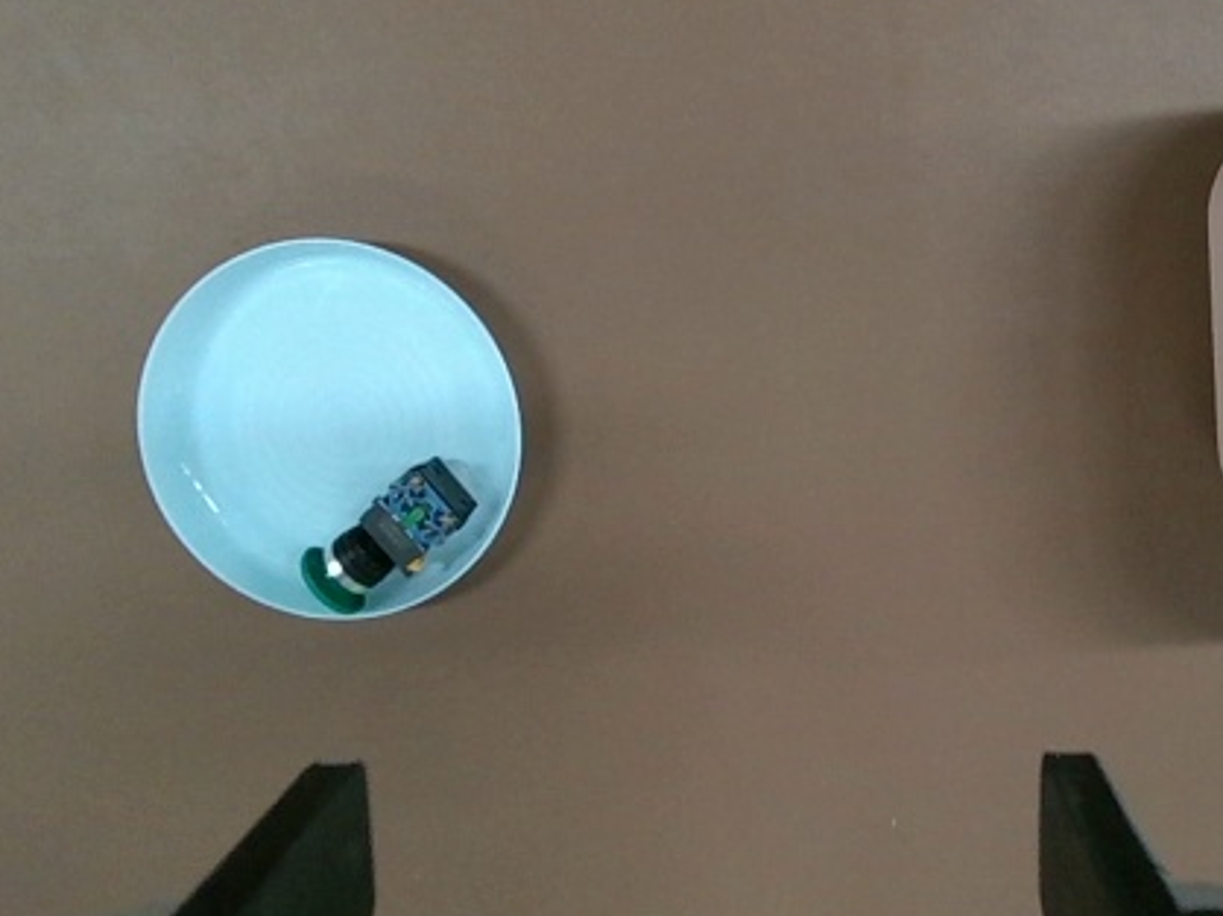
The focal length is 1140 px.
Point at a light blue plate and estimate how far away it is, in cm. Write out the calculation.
Pixel: (317, 367)
Edges: (138, 428), (519, 428)
Apparent size = 519 − 138 = 381 px
Real size ≈ 18.6 cm
Depth = focal length × real size ÷ apparent size = 1140 × 18.6 ÷ 381 = 55.7 cm
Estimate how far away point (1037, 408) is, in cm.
54.5
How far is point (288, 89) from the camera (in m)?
0.54
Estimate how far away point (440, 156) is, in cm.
53.8
